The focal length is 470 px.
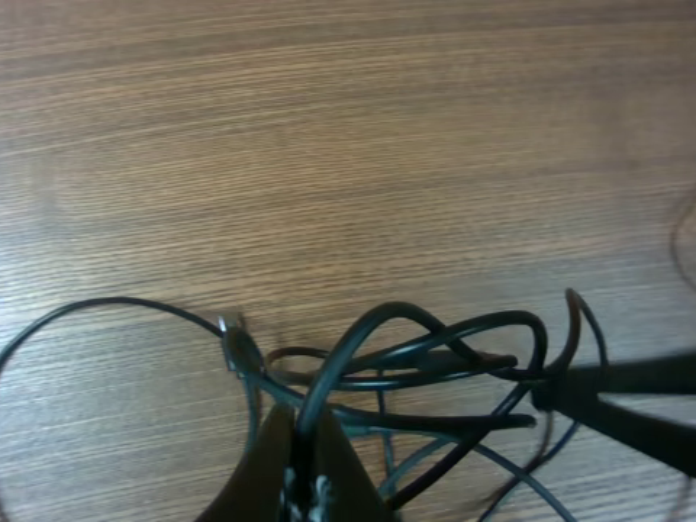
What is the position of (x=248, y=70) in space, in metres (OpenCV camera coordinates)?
(-0.060, -0.114, 0.277)

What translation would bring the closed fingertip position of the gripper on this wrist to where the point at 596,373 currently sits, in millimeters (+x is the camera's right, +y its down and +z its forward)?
(87, 1, 60)

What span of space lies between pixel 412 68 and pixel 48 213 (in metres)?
0.229

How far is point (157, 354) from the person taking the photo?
23.8 cm

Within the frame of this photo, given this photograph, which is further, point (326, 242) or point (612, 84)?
point (612, 84)

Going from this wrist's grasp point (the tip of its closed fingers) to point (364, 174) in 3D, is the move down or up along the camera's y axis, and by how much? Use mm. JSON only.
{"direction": "up", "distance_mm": 84}

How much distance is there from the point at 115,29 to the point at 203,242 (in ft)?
0.470

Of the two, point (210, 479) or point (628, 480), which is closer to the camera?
point (210, 479)

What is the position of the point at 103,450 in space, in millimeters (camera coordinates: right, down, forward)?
(-123, 95, 225)

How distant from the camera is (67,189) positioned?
0.247 meters

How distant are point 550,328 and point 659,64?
0.193 metres

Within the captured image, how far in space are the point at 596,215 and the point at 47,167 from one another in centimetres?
31.9

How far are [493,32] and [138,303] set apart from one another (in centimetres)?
27.3

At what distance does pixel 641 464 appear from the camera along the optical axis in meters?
0.267

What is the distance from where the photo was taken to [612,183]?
0.298 metres

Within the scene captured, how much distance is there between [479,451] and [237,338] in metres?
0.141

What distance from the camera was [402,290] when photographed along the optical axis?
0.870 feet

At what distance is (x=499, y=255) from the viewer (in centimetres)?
27.8

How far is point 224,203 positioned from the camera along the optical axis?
25.9 cm

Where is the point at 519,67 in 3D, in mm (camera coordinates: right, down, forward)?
(107, -122, 305)

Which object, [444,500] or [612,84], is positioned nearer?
[444,500]

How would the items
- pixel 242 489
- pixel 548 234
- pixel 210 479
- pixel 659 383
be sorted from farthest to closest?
pixel 548 234
pixel 210 479
pixel 659 383
pixel 242 489

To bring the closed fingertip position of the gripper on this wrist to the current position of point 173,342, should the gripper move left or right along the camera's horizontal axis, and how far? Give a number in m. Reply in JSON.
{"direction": "left", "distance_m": 0.083}

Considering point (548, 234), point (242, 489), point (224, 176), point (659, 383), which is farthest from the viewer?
point (548, 234)

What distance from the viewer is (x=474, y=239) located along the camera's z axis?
278 mm

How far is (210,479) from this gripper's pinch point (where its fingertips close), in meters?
0.167

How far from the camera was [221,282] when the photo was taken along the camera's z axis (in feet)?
0.823
